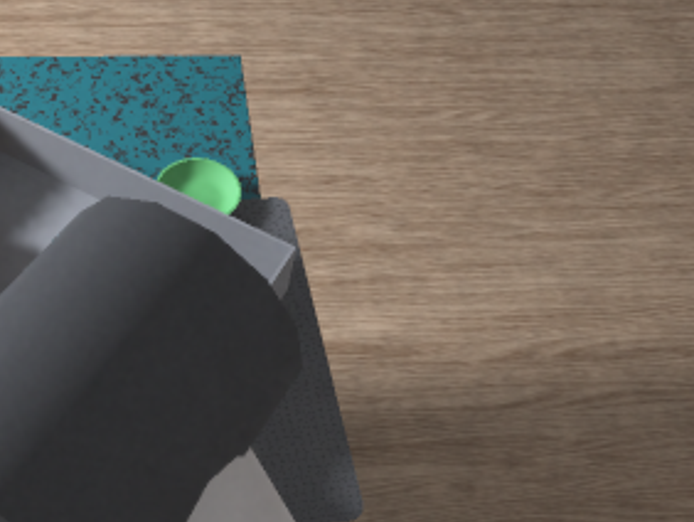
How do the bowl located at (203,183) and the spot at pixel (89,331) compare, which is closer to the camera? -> spot at pixel (89,331)
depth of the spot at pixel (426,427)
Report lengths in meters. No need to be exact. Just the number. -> 1.7
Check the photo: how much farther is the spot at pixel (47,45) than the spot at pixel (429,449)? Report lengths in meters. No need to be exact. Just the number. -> 0.5
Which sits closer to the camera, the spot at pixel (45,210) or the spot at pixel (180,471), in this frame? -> spot at pixel (180,471)
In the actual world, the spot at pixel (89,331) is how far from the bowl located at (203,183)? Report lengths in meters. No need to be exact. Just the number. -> 0.7
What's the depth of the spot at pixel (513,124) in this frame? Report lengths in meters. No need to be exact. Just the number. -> 2.3
